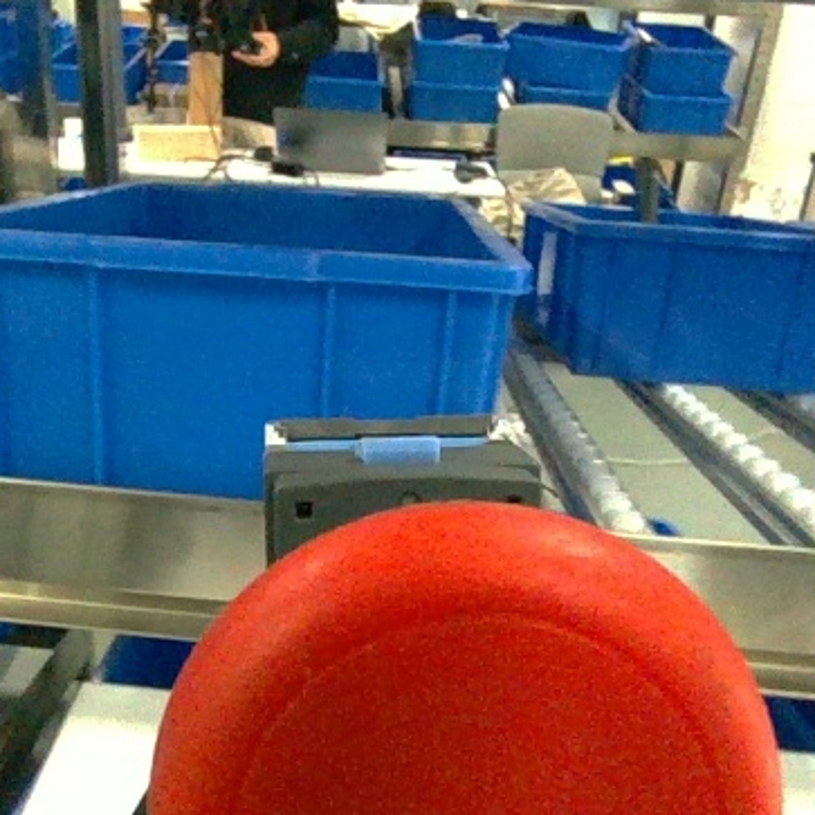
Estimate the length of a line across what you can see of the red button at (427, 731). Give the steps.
Real span ≈ 4.6 cm
Opposite edges: (162, 731), (771, 731)
Span in pixels = 771 − 162 = 609 px
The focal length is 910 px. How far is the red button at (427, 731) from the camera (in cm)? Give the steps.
Depth = focal length × real span / span in pixels = 910 × 4.6 / 609 = 6.9 cm
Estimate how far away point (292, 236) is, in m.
0.942
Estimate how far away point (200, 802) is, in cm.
6.6
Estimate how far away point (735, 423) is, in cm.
92.5
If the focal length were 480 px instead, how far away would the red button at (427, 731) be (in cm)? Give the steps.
Depth = focal length × real span / span in pixels = 480 × 4.6 / 609 = 3.6 cm
